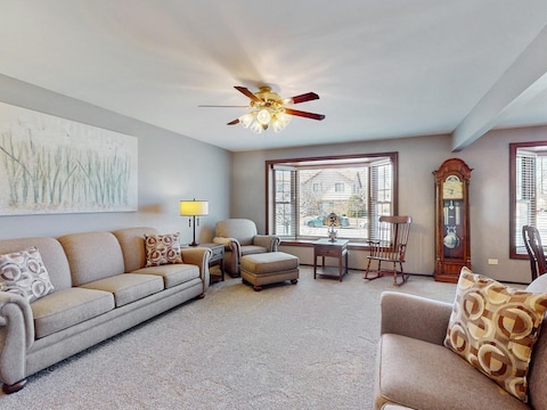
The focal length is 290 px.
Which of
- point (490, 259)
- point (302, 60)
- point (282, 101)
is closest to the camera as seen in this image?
point (302, 60)

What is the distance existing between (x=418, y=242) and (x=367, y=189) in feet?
4.18

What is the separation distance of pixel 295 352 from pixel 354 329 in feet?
2.40

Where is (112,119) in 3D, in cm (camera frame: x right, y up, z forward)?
(-201, 107, 364)

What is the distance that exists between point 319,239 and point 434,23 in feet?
13.9

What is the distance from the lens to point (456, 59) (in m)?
2.22

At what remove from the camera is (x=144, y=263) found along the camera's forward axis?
11.6 feet

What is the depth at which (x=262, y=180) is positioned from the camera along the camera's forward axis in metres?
5.92

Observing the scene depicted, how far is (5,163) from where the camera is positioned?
2.66 meters

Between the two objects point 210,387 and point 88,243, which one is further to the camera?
point 88,243

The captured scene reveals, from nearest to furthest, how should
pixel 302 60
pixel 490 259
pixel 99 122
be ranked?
pixel 302 60, pixel 99 122, pixel 490 259

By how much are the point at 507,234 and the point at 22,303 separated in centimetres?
566

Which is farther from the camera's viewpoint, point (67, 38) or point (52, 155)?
point (52, 155)

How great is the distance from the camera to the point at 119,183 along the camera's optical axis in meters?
3.69

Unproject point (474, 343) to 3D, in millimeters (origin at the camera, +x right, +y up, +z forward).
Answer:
(926, -637, 1293)

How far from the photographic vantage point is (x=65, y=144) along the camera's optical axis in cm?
312

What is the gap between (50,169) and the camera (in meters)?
2.99

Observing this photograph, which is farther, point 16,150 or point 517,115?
point 517,115

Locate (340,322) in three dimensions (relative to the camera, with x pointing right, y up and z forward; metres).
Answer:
(0.69, -1.21, 2.92)

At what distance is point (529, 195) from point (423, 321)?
404 centimetres

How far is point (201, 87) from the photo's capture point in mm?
2786

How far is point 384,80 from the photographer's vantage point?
8.57ft

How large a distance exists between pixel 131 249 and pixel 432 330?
3.20 m
